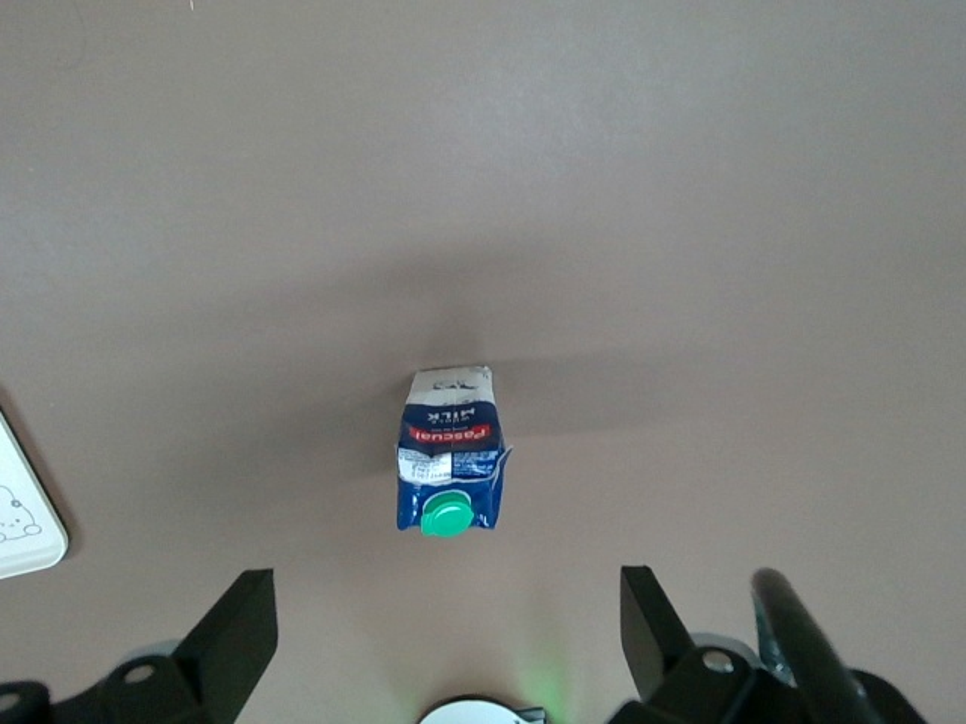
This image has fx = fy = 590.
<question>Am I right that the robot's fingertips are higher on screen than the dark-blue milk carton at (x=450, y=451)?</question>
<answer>No.</answer>
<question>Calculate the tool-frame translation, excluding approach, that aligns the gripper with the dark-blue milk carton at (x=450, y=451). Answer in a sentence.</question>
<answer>Go 11 millimetres to the left and 22 millimetres down.</answer>
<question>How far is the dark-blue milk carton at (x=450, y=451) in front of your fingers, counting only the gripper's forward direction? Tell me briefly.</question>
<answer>The dark-blue milk carton at (x=450, y=451): 216 millimetres.</answer>
